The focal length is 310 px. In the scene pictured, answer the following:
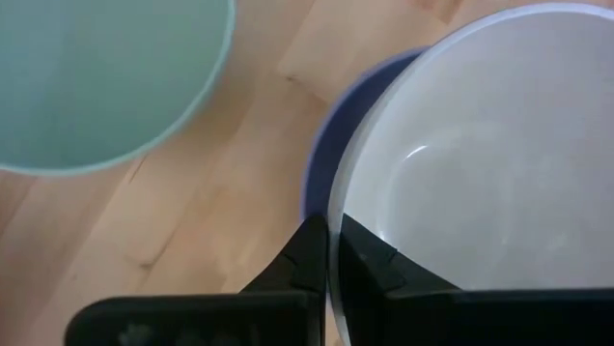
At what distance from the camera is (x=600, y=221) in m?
0.124

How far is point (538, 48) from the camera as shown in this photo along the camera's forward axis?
4.17 inches

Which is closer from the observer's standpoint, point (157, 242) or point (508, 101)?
point (508, 101)

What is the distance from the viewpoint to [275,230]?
0.684 ft

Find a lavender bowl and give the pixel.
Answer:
(321, 158)

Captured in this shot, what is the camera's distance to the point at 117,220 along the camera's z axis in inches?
7.76

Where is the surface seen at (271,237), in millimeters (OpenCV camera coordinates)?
(-23, 43, 208)

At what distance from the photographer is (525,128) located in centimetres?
12.3

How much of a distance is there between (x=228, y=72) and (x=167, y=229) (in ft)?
0.357

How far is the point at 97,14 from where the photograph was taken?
18.1 cm

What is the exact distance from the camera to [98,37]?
0.184 meters

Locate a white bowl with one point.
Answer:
(481, 144)

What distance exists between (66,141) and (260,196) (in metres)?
0.108

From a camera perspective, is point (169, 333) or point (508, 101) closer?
point (169, 333)

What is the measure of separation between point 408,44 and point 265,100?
0.350 feet

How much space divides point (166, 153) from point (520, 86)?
0.189m

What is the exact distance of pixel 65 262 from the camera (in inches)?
7.66

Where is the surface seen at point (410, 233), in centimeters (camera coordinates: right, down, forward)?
(4.2, 2.5, 12.8)
